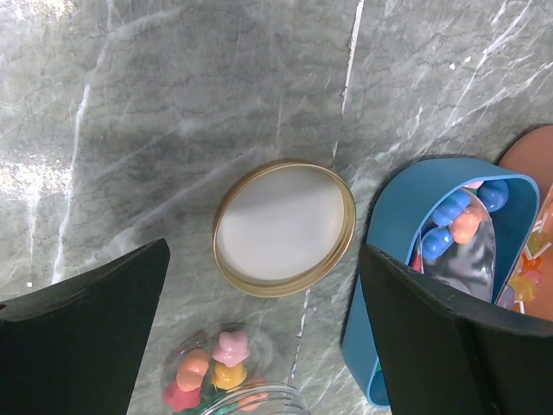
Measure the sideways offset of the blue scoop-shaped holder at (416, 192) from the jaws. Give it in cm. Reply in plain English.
The left/right displacement of the blue scoop-shaped holder at (416, 192) relative to the tool tip is 8.4 centimeters right.
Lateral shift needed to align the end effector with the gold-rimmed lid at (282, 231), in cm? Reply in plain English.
The horizontal offset in the image from the tool tip to the gold-rimmed lid at (282, 231) is 1.0 centimeters right.
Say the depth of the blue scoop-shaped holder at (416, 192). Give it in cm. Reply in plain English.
From the lens, the blue scoop-shaped holder at (416, 192) is about 18.9 centimeters away.
